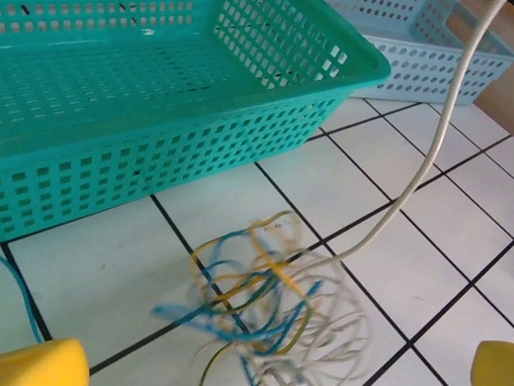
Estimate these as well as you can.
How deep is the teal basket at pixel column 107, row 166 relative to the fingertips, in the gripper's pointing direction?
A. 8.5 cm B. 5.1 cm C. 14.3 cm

C

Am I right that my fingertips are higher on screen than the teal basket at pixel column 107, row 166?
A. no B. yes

A

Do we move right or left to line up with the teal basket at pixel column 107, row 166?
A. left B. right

A

